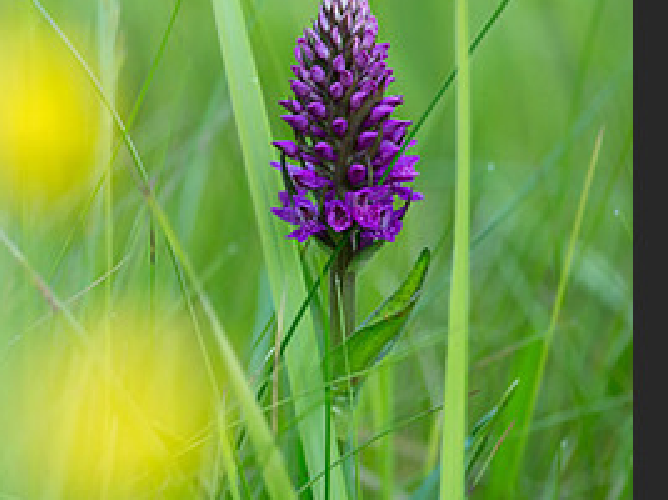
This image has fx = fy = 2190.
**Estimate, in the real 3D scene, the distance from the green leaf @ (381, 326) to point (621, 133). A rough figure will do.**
The green leaf @ (381, 326) and point (621, 133) sit about 120 mm from each other.

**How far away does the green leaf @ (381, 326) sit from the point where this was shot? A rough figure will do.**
In camera coordinates, the green leaf @ (381, 326) has a depth of 562 mm.

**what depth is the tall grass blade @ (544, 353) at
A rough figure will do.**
The tall grass blade @ (544, 353) is at a depth of 615 mm.

